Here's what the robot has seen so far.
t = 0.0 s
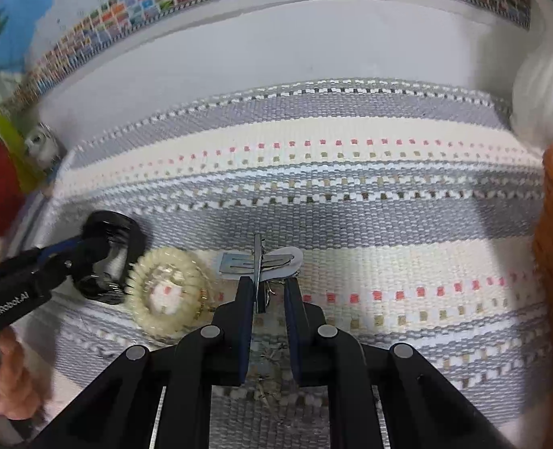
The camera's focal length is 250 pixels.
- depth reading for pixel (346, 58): 20.7 cm
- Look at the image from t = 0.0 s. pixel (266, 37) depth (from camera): 19.7 cm
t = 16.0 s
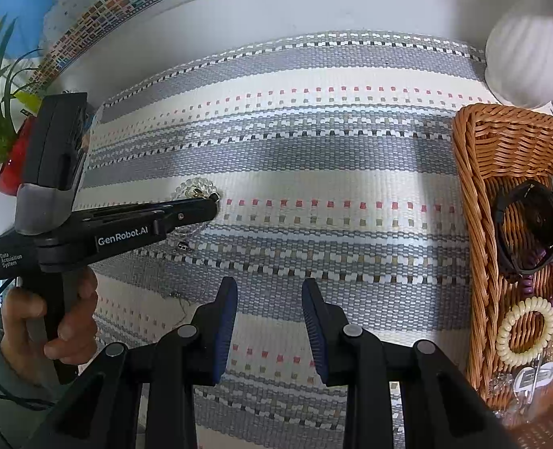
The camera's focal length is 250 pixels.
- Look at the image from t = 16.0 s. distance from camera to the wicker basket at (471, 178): 10.3 cm
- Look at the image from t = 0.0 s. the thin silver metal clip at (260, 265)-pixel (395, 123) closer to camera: The thin silver metal clip at (260, 265)
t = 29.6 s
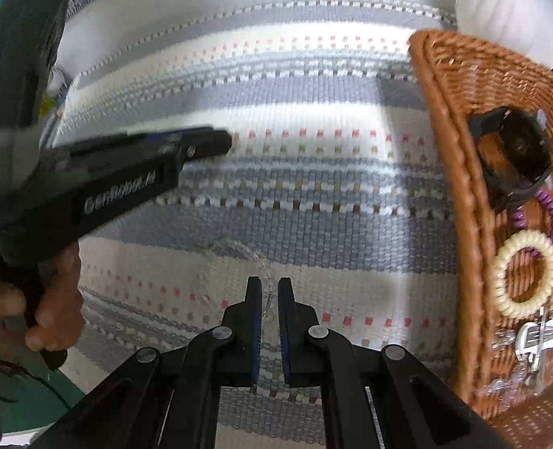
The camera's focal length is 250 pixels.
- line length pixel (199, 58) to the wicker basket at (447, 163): 26.3 cm
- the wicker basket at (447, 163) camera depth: 8.6 cm
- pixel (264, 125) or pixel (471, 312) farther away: Pixel (264, 125)
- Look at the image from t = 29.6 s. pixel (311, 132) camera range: 17.0 cm
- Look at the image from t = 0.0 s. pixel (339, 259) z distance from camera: 13.9 cm
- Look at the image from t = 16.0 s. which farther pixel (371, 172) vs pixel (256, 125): Pixel (256, 125)
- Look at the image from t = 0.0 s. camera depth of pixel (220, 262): 15.3 cm
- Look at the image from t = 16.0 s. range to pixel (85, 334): 12.7 cm
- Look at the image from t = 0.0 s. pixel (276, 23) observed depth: 18.3 cm
